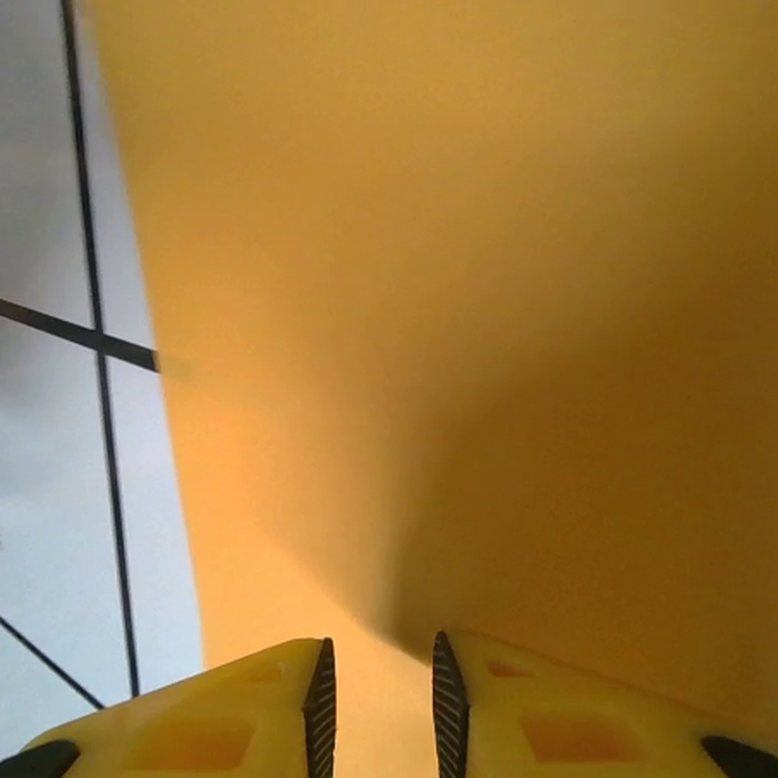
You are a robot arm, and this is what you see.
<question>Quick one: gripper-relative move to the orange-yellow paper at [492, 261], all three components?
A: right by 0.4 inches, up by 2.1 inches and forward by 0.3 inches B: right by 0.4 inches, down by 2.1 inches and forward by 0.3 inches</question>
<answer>A</answer>
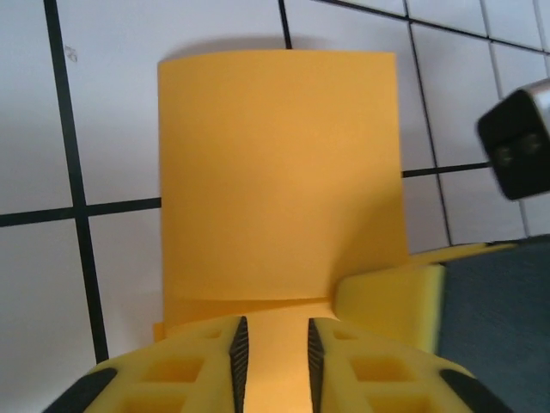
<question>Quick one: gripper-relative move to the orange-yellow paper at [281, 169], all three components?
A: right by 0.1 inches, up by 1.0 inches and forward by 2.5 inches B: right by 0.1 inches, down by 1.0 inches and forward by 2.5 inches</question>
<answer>A</answer>
